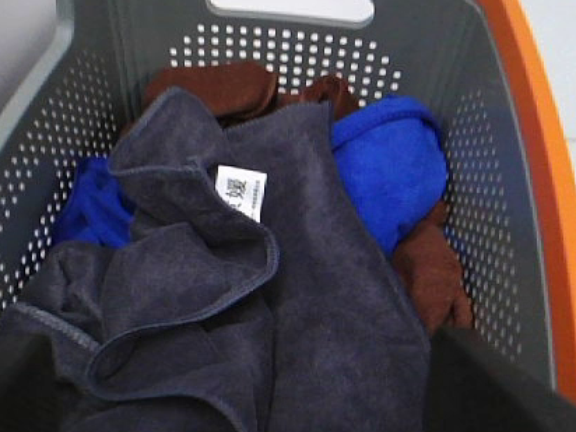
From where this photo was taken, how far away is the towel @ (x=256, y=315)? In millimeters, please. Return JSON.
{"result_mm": 350}

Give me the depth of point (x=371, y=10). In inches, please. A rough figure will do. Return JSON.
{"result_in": 19}

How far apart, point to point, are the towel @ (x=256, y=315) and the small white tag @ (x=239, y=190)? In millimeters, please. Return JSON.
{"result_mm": 64}

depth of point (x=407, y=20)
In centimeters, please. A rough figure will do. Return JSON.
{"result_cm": 47}

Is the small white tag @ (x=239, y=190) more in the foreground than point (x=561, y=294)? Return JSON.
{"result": false}

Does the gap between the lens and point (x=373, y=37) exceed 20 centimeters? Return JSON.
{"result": true}

